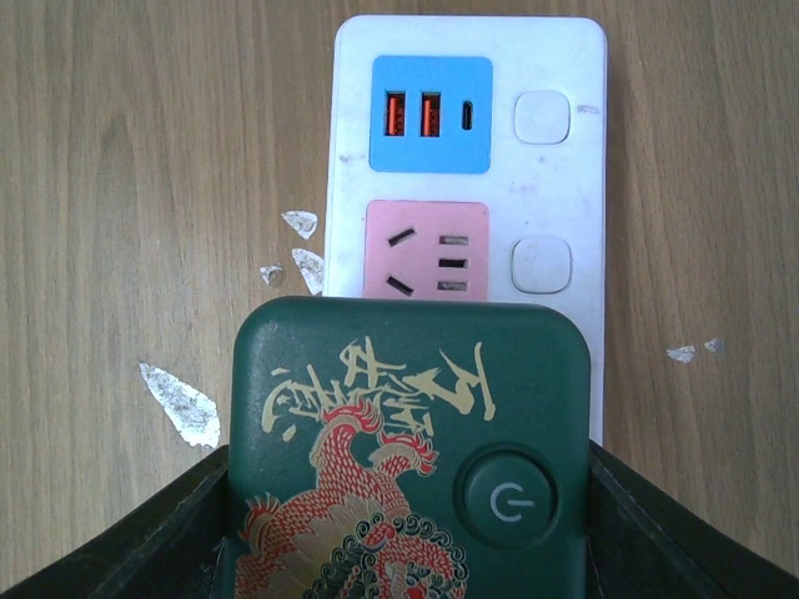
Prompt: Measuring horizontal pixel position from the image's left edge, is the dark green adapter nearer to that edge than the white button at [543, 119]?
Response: Yes.

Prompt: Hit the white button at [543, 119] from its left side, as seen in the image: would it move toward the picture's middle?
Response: No.

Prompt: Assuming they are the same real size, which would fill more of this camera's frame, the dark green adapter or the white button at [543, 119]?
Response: The dark green adapter.

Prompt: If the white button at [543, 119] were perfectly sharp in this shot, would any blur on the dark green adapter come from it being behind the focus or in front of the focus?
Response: In front of the focus.

